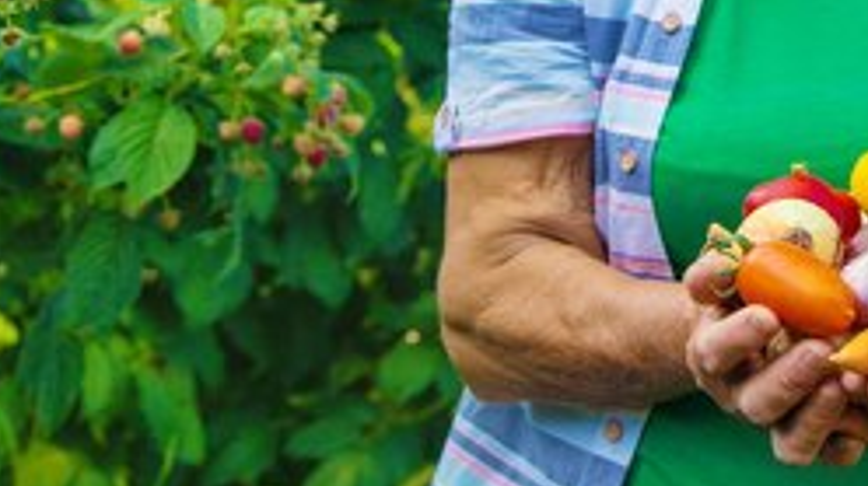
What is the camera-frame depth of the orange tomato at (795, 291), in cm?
172.9
